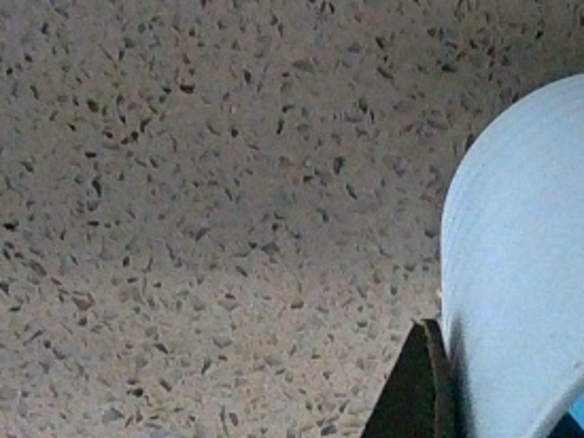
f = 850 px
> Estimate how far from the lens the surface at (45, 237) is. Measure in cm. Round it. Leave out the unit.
17
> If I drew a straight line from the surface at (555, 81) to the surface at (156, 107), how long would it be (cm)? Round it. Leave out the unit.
8
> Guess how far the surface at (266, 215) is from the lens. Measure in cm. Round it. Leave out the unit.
17
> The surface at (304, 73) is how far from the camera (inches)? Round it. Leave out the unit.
6
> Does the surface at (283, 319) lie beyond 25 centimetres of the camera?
no
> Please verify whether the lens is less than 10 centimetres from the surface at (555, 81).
no
